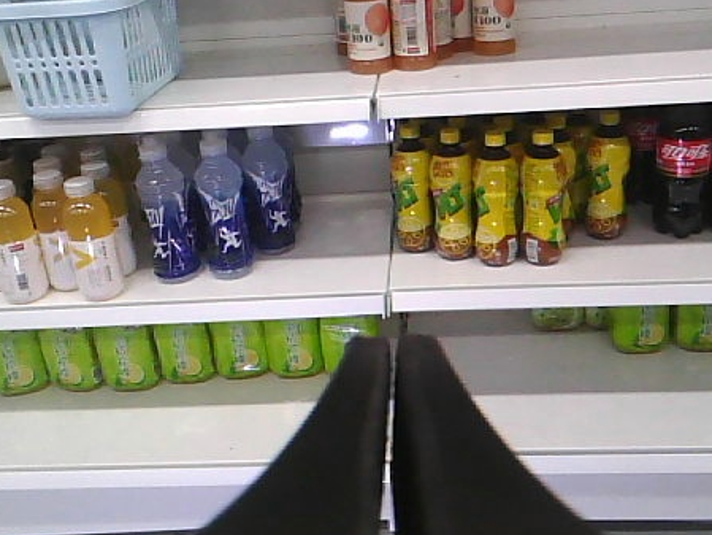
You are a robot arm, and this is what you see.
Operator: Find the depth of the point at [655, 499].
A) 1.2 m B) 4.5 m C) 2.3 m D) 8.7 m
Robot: A
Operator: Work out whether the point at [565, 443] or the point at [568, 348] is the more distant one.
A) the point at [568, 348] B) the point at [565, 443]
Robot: A
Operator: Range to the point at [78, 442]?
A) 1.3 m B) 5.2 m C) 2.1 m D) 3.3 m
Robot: A
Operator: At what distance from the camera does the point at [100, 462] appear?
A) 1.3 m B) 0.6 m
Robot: A
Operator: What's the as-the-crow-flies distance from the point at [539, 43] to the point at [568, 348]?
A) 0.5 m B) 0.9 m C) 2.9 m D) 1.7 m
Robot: A
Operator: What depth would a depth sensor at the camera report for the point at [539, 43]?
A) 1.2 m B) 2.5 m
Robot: A
